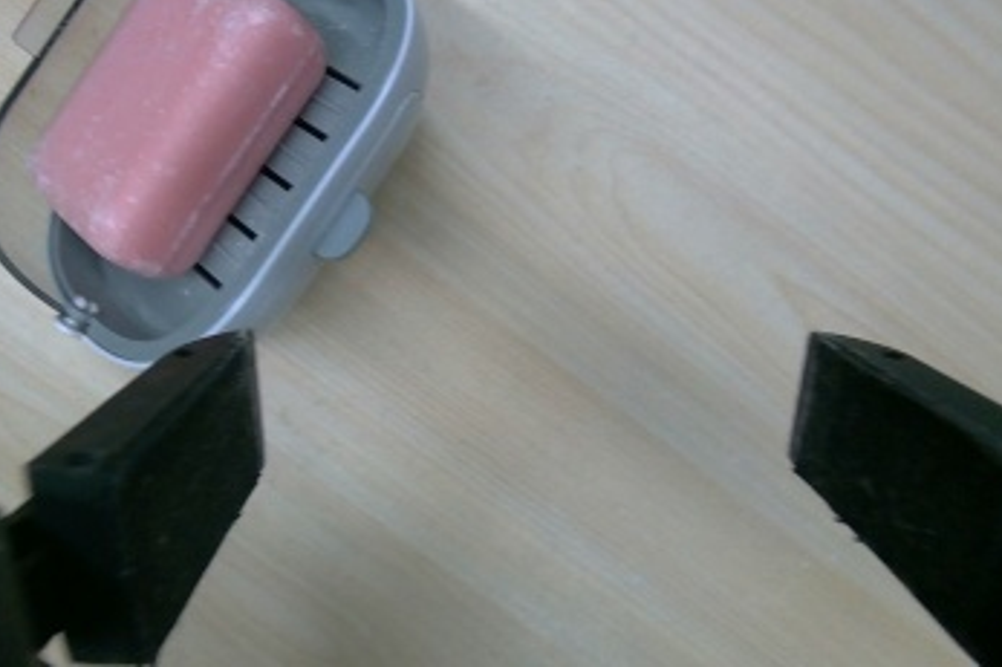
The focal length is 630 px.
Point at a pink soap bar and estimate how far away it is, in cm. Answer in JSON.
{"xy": [186, 99], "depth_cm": 16.3}
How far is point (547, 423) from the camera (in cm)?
21.6
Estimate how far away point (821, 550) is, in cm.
21.9
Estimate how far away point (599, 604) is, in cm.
21.8
